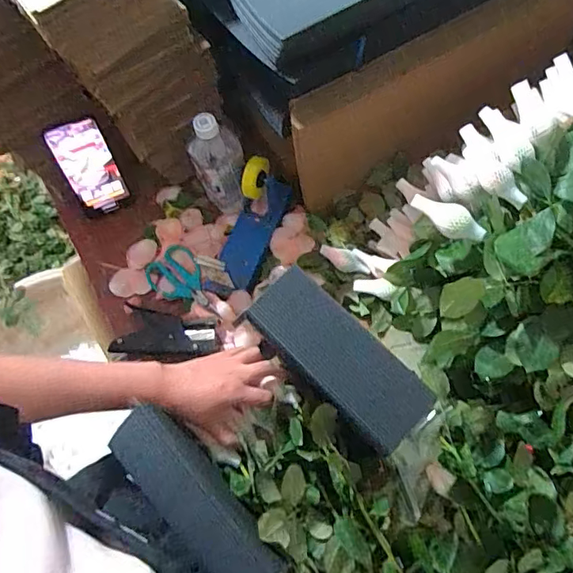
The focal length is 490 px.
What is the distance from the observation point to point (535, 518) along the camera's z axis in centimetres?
60.6

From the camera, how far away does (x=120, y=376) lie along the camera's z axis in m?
0.574

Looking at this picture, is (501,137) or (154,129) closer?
(501,137)

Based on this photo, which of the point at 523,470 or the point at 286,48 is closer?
the point at 286,48

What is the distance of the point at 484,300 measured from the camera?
0.524 meters

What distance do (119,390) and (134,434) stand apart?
4.9cm

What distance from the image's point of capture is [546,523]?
1.965 feet

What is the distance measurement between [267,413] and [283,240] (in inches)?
10.23

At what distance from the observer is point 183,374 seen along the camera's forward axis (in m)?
0.618

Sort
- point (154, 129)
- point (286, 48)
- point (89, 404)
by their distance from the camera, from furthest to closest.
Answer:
point (154, 129) → point (89, 404) → point (286, 48)

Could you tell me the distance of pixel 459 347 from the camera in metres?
0.595

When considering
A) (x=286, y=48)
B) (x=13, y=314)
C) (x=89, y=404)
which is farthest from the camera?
(x=13, y=314)

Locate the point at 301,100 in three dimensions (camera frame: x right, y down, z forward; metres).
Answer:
(0.020, -0.243, 0.619)

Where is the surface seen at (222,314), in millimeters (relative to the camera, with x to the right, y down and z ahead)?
(-90, 39, 725)

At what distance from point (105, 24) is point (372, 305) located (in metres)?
0.478

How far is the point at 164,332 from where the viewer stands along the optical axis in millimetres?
729

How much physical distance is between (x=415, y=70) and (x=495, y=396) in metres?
0.433

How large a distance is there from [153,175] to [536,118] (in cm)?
56.6

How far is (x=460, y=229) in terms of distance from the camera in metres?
0.506

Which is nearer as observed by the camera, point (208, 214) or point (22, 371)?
point (22, 371)

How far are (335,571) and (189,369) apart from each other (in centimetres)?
28.3

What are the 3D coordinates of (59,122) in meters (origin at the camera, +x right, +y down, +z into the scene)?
(-0.316, -0.231, 0.694)

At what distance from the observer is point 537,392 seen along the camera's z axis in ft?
1.836
